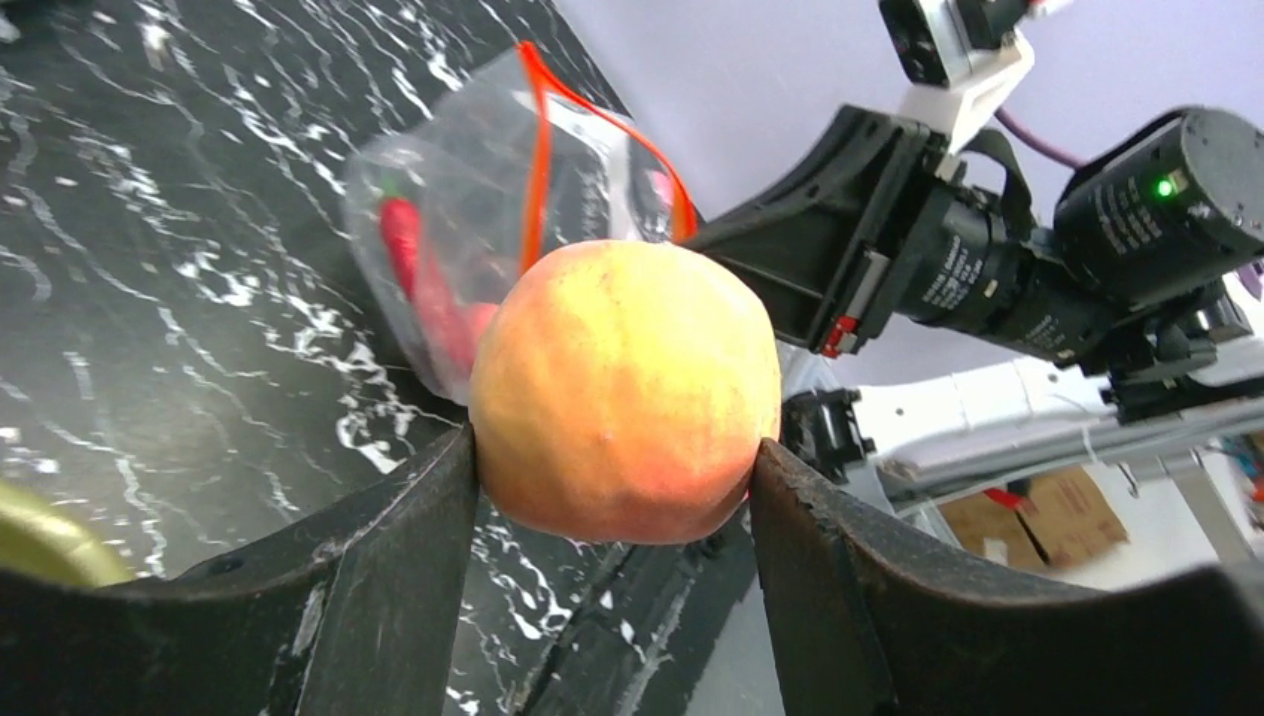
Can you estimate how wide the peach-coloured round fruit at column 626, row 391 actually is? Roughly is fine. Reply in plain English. About 6 centimetres, judging by the image.
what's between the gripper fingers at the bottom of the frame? a round yellow-orange fruit, like a peach
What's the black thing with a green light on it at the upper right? It's part of another robot arm, with a black gripper attached.
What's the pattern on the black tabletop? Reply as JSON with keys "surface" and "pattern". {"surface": "black tabletop", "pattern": "white marble-like veining"}
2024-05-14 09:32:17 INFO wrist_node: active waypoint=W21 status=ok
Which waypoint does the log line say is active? The active waypoint is W21.
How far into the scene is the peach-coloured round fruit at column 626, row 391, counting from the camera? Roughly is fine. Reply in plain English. 12 centimetres, roughly.
